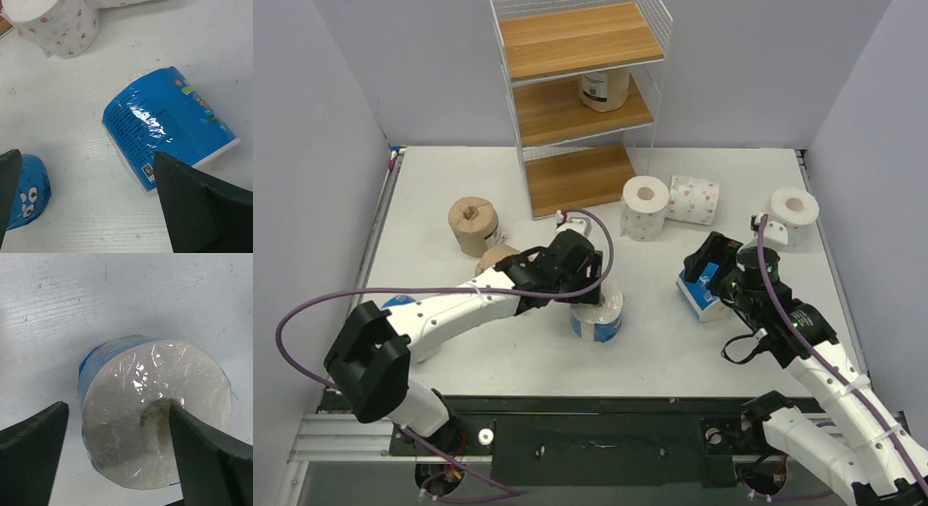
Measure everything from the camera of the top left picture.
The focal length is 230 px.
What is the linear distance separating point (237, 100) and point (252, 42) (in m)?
0.078

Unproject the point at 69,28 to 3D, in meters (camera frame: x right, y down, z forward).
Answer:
(-0.082, -0.141, 0.319)

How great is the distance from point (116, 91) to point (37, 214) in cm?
22.6

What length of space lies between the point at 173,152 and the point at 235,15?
23.1cm

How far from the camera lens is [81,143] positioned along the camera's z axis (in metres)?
0.358

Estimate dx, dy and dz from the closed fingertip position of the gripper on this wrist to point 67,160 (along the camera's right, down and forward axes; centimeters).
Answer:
(-6.8, 3.7, 21.2)

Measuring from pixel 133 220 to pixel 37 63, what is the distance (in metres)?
0.313

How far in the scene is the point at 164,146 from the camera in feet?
0.719

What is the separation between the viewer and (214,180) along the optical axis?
10.1 centimetres

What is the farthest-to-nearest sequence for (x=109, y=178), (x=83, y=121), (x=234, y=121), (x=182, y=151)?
(x=83, y=121)
(x=109, y=178)
(x=234, y=121)
(x=182, y=151)

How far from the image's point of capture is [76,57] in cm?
38.4

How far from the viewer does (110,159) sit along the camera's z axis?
0.342 meters

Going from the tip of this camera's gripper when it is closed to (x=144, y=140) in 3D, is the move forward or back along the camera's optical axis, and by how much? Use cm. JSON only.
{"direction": "forward", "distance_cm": 8.0}

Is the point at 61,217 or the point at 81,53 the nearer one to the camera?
the point at 61,217

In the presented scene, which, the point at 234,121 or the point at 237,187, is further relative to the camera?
the point at 234,121

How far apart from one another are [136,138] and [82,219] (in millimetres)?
184

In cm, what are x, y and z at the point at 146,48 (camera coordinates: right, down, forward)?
(2.9, -11.9, 35.5)

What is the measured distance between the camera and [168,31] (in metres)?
0.350

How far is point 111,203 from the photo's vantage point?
13.07 inches

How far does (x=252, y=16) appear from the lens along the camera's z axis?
32.4 centimetres

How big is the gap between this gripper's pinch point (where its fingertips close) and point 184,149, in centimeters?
10.3

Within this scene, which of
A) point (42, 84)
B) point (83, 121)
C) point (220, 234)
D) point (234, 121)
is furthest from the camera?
point (42, 84)

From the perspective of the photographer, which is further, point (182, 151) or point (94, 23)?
point (94, 23)

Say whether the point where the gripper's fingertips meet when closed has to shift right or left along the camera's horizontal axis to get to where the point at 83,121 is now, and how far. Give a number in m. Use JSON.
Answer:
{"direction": "left", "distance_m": 0.044}

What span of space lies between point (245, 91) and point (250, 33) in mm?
78

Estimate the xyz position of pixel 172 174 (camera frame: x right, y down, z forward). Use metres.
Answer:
(0.022, 0.024, 0.119)

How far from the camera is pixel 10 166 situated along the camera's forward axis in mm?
120
